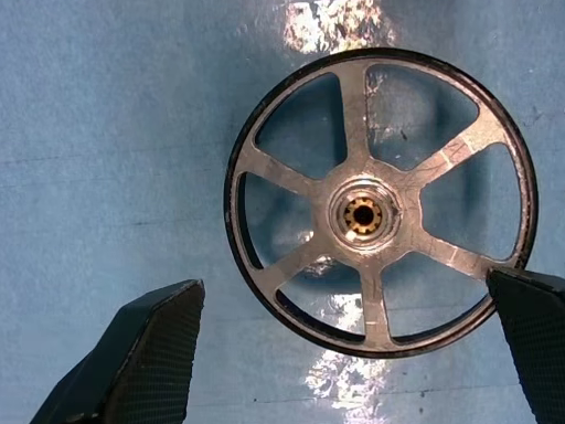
(1) What's the camera depth reading for pixel (x=295, y=317), in cm?
Solution: about 13.0 centimetres
(2) Estimate depth: the spoked rotor at (x=380, y=201). [cm]
Solution: about 11.3 centimetres
(3) depth from camera for pixel (x=264, y=59)
[cm]
Solution: about 13.5 centimetres
(4) What distance separates the spoked rotor at (x=380, y=201) from pixel (x=388, y=29), in cm?
Solution: about 5.3 centimetres
(5) Looking at this photo, what's the depth of pixel (x=99, y=3), in cm?
Solution: about 13.7 centimetres
(6) Give me the range from the camera to pixel (x=388, y=29). [cm]
Solution: about 12.8 centimetres
